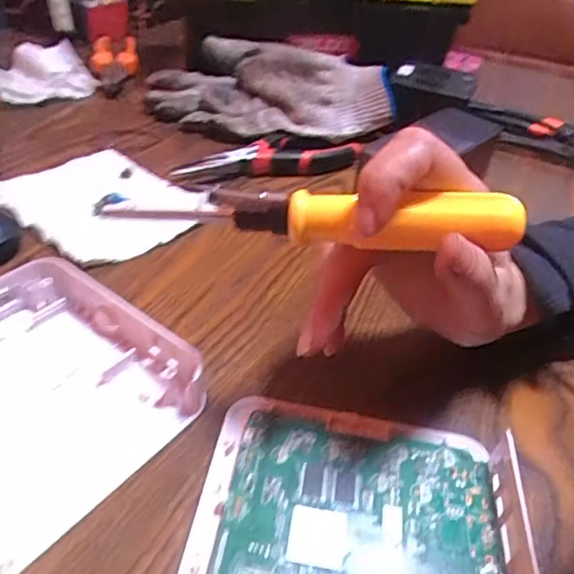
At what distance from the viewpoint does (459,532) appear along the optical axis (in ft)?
0.69

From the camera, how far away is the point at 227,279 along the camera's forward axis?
0.33 m

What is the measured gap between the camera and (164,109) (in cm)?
48.7

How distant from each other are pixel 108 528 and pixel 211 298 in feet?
0.47

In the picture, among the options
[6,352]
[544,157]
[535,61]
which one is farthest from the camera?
[535,61]

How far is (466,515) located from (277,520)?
7.6 centimetres

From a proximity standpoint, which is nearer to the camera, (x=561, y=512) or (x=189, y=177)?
(x=561, y=512)

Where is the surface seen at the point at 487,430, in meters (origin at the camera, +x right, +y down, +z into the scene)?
(0.097, 0.069, 0.263)

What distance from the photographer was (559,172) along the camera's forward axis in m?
0.49

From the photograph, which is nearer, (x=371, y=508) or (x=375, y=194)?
(x=375, y=194)

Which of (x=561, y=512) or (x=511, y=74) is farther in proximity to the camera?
(x=511, y=74)

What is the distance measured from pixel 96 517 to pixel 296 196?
0.15 m

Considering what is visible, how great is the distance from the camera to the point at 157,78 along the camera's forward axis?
1.635ft

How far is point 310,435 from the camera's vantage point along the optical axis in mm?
238

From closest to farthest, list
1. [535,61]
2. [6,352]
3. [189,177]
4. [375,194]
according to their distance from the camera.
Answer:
[375,194], [6,352], [189,177], [535,61]

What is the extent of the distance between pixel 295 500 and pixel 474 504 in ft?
0.24

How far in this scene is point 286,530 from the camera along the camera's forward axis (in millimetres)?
206

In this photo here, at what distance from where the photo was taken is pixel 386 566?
0.650 feet

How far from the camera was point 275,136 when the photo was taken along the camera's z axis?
45.9 centimetres

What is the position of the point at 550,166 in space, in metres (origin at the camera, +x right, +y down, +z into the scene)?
(0.236, -0.108, 0.489)

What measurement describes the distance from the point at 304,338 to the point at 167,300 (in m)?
0.13

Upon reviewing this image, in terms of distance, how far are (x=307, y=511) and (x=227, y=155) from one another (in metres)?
0.29

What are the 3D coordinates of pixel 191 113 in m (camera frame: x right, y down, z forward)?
(-0.084, -0.153, 0.483)
